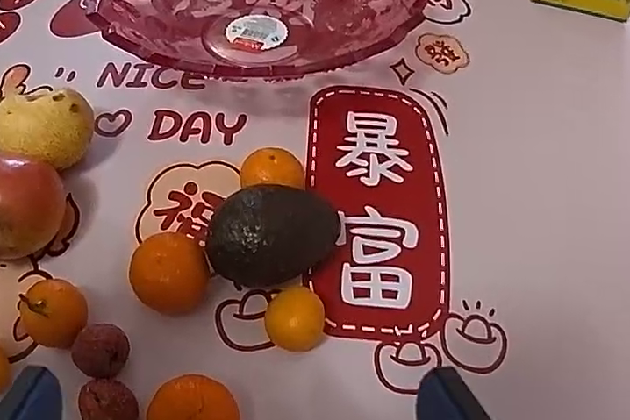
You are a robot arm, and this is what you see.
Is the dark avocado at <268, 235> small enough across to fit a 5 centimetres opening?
Nope.
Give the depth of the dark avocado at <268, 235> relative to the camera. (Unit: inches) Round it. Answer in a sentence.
The dark avocado at <268, 235> has a depth from the camera of 11 inches.
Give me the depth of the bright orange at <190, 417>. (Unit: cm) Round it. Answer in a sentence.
The depth of the bright orange at <190, 417> is 24 centimetres.
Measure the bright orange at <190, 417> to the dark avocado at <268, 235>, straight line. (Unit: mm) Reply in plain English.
Straight-line distance, the bright orange at <190, 417> to the dark avocado at <268, 235>: 102 millimetres.
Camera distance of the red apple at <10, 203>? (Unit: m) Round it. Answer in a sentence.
The camera is separated from the red apple at <10, 203> by 0.29 metres.
